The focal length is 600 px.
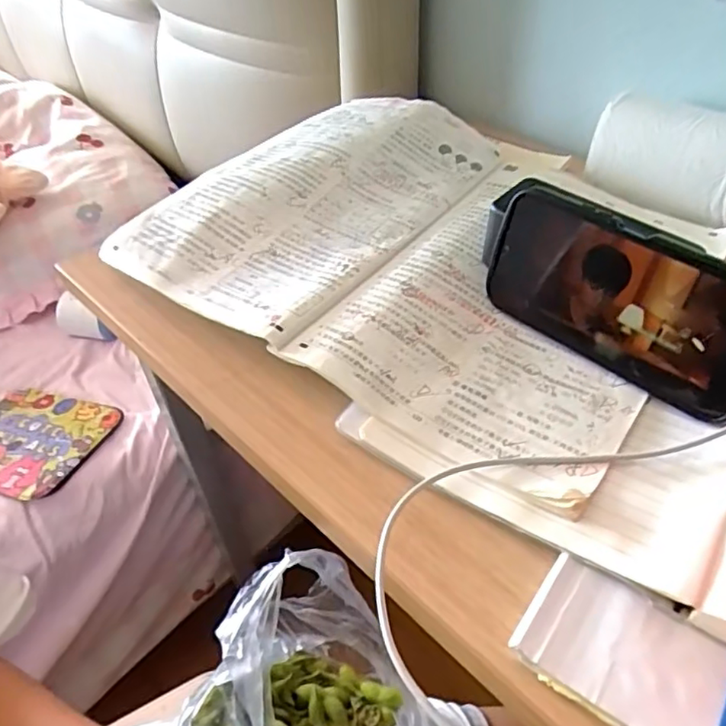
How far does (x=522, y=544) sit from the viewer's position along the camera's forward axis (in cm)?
28.9

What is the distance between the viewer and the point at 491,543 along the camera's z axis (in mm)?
294

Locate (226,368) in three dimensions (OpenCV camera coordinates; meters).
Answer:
(-0.086, 0.004, 0.387)

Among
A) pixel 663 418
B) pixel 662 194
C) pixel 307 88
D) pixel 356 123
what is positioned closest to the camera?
pixel 663 418

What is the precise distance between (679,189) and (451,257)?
0.193 m

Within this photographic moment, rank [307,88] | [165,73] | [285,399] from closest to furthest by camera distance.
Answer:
1. [285,399]
2. [307,88]
3. [165,73]

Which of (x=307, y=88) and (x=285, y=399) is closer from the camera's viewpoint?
(x=285, y=399)

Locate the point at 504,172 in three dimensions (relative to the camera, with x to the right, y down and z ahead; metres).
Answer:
(0.122, -0.164, 0.508)

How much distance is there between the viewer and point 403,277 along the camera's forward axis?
411 millimetres

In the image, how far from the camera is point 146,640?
78.8cm

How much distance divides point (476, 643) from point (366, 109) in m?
0.460

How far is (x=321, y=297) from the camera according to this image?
1.304 ft

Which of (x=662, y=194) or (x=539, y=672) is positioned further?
(x=662, y=194)

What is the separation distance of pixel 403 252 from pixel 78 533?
1.538 ft

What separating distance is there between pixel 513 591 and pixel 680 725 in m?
0.080

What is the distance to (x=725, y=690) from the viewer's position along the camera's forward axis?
23.2cm

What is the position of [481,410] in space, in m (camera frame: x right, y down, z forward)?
(0.069, 0.027, 0.341)

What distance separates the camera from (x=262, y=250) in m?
0.446

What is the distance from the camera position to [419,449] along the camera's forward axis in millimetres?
329

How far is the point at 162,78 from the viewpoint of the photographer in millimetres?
908

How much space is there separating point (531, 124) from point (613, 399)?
22.22 inches

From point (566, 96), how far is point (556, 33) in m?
0.098

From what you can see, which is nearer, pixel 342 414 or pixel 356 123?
pixel 342 414
